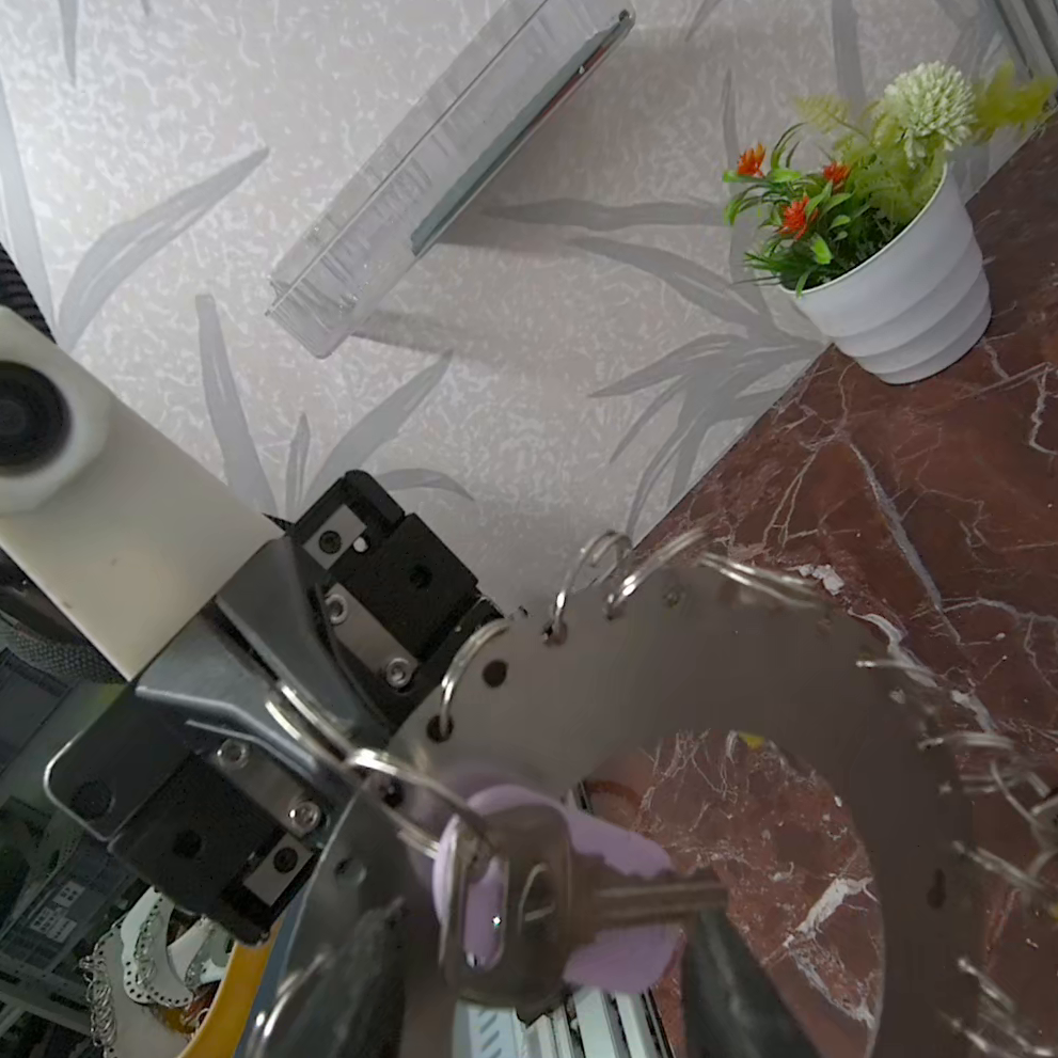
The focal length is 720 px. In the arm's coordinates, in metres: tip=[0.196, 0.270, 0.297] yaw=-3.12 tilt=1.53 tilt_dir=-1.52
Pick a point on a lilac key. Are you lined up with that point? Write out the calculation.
Lilac key: at (648, 948)
Going straight down, the gripper lands at: (524, 941)
Offset right in the image ≈ 0.011 m
Offset up in the image ≈ 0.000 m
Image right, in the arm's axes = (cos(yaw), sin(yaw)) = (cos(-3.12), sin(-3.12)) = (-1.000, -0.022)
Image up, in the arm's axes = (-sin(yaw), cos(yaw)) = (0.022, -1.000)
Move = offset right × image right + offset up × image up = 0.011 × (-1.000, -0.022) + 0.000 × (0.022, -1.000) = (-0.011, 0.000) m
Target = tip + move = (0.196, 0.270) + (-0.011, 0.000) = (0.185, 0.270) m
Length of the move = √((-0.011)² + 0.000²) = 0.011 m
Lined up (within 0.02 m)? 0.011 < 0.02, so yes
